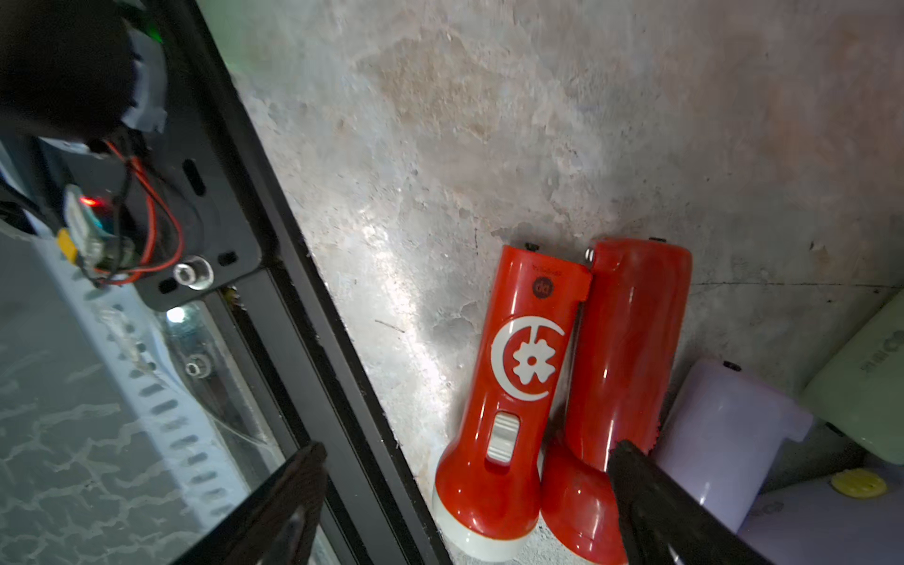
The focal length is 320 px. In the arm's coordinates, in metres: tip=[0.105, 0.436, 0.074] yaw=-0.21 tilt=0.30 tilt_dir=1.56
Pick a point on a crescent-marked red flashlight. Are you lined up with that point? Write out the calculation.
Crescent-marked red flashlight: at (513, 390)
Going straight down, the gripper lands at: (468, 386)
Offset right in the picture ≈ 0.019 m
Offset up in the picture ≈ 0.003 m
Picture right, in the arm's axes = (cos(yaw), sin(yaw)) = (cos(-0.21), sin(-0.21)) = (0.978, -0.208)
Picture up, in the arm's axes = (-sin(yaw), cos(yaw)) = (0.208, 0.978)
Move = offset right × picture right + offset up × picture up = 0.019 × (0.978, -0.208) + 0.003 × (0.208, 0.978) = (0.019, -0.001) m
New position = tip + move = (0.105, 0.436) + (0.019, -0.001) = (0.124, 0.435) m
Distance to move = √(0.019² + (-0.001)²) = 0.019 m
Lined up (within 0.02 m)? 0.019 < 0.02, so yes
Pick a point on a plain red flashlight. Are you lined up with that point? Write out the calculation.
Plain red flashlight: at (625, 351)
Going straight down, the gripper lands at: (468, 386)
Offset right in the picture ≈ 0.060 m
Offset up in the picture ≈ 0.019 m
Picture right, in the arm's axes = (cos(yaw), sin(yaw)) = (cos(-0.21), sin(-0.21)) = (0.978, -0.208)
Picture up, in the arm's axes = (-sin(yaw), cos(yaw)) = (0.208, 0.978)
Move = offset right × picture right + offset up × picture up = 0.060 × (0.978, -0.208) + 0.019 × (0.208, 0.978) = (0.063, 0.006) m
New position = tip + move = (0.105, 0.436) + (0.063, 0.006) = (0.168, 0.442) m
Distance to move = √(0.063² + 0.006²) = 0.063 m
Lined up (within 0.02 m)? 0.063 ≥ 0.02, so no
